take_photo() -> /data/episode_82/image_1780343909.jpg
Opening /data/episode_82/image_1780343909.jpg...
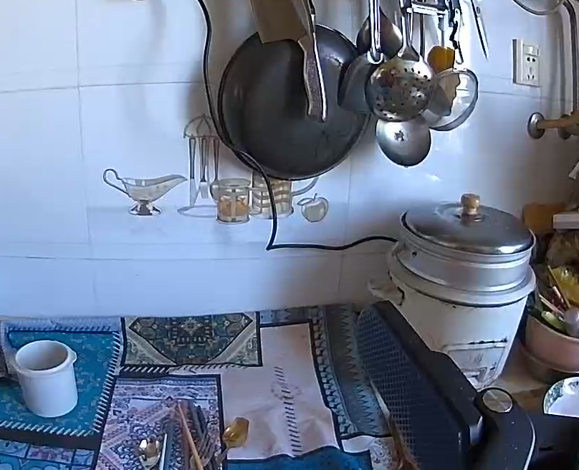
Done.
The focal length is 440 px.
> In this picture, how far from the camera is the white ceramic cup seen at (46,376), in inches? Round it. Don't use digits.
twenty inches
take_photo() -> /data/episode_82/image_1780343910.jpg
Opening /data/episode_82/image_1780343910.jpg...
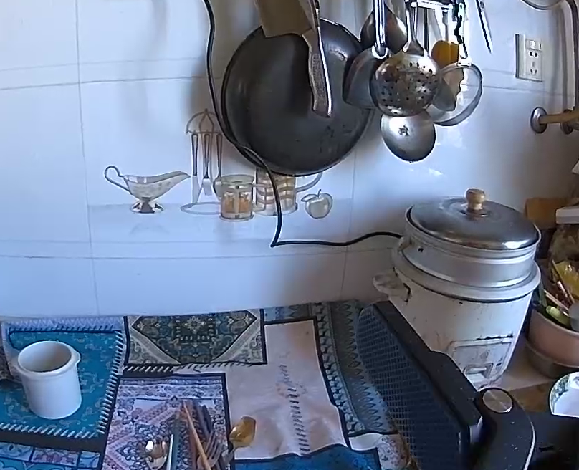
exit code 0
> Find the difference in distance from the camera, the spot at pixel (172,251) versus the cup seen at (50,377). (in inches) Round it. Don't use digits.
eight inches
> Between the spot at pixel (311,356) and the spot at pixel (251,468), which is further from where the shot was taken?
the spot at pixel (311,356)
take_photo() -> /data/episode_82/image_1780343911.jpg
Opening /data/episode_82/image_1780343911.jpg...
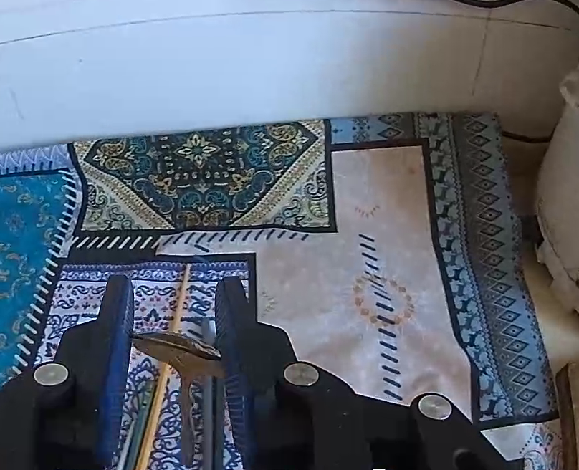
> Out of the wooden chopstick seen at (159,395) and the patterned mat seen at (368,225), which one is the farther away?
the patterned mat
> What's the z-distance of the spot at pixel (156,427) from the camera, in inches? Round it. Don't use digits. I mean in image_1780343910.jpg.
twenty-three inches
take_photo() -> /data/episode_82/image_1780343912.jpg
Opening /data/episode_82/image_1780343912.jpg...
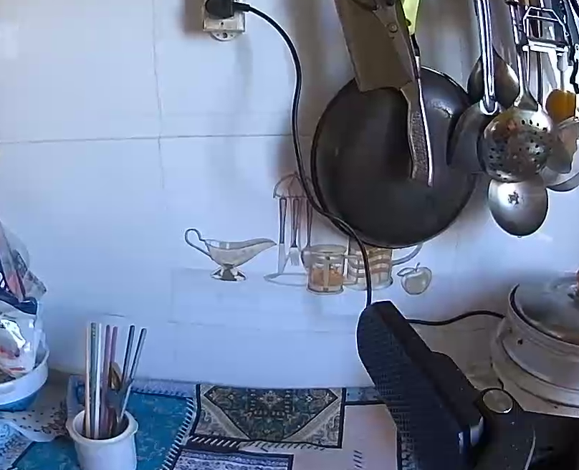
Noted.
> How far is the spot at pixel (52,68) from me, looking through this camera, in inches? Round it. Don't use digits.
twenty-three inches
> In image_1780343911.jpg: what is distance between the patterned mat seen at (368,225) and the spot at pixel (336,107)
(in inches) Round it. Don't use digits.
four inches
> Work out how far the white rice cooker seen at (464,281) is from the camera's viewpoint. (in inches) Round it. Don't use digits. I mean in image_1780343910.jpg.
twenty-three inches
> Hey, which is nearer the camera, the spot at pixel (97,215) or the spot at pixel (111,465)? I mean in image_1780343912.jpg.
the spot at pixel (111,465)
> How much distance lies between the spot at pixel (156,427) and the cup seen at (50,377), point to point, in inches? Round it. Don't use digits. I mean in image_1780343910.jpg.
seven inches
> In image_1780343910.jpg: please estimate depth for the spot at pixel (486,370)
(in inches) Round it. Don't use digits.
twenty-four inches
